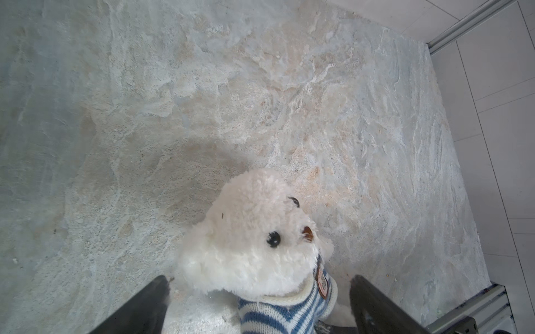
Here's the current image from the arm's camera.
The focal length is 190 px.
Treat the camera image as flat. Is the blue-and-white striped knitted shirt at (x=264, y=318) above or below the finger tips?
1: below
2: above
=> 1: below
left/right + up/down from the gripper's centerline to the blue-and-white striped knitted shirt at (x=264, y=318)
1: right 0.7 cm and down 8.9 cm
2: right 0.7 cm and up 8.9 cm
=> 1: right 0.7 cm and down 8.9 cm
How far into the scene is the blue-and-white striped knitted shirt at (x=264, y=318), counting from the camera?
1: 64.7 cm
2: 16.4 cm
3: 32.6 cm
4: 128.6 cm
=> 2: 16.4 cm
